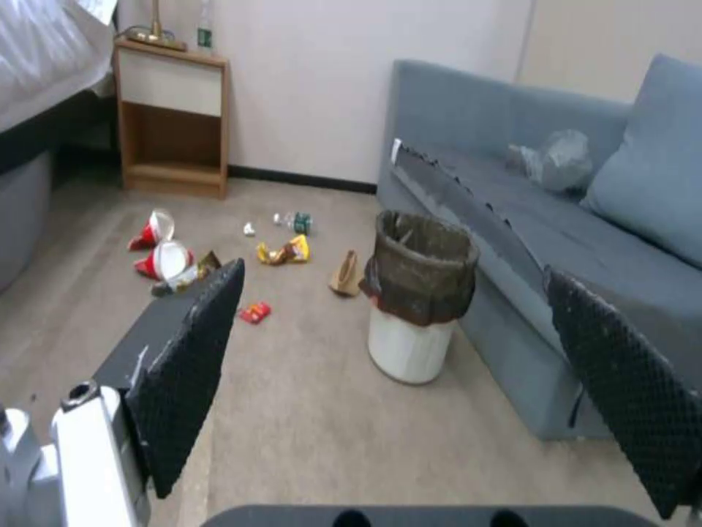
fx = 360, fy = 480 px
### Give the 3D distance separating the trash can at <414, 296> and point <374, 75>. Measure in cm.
The distance is about 131.7 cm.

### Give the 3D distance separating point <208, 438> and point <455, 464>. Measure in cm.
The distance is about 47.1 cm.

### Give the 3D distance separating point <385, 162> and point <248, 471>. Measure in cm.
The distance is about 148.7 cm.

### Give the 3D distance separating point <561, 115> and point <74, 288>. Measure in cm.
The distance is about 178.4 cm.

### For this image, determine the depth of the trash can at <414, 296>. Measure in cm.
76.0 cm from the camera.

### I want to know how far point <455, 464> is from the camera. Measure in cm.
About 69.7 cm.

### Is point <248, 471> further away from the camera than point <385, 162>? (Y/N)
N

